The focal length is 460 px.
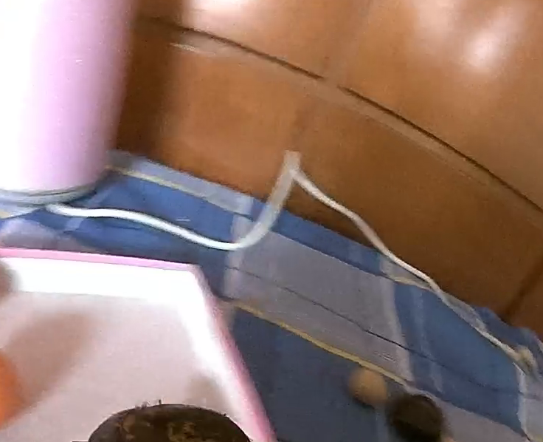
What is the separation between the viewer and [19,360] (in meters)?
0.206

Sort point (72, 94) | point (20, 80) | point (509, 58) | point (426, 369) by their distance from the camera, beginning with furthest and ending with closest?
point (509, 58), point (426, 369), point (72, 94), point (20, 80)

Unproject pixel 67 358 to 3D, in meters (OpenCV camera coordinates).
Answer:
(-0.111, 0.073, 0.221)

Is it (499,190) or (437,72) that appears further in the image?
(499,190)

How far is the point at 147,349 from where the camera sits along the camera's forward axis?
25.3cm

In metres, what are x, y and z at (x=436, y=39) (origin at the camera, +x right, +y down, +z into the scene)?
(0.196, -0.217, 0.476)

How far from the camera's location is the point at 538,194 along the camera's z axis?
545 millimetres

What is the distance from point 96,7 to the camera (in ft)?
0.997

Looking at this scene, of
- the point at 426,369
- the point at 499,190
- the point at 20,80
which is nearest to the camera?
the point at 20,80

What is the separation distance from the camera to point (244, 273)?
0.381 meters

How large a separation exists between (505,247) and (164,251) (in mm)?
470

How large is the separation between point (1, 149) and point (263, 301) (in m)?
0.243

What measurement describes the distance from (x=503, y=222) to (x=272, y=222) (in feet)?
1.064

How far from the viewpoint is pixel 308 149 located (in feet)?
1.754

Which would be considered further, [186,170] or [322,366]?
[186,170]

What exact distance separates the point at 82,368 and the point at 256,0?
419mm

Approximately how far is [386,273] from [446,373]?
0.452 ft

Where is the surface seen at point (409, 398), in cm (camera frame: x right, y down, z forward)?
(10.9, 12.7, 31.5)

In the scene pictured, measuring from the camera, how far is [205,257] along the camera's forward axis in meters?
0.376

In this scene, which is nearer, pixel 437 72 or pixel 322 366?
pixel 322 366

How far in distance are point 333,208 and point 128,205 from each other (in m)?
0.248

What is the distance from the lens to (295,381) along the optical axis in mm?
298

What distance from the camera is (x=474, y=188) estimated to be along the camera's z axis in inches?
21.54
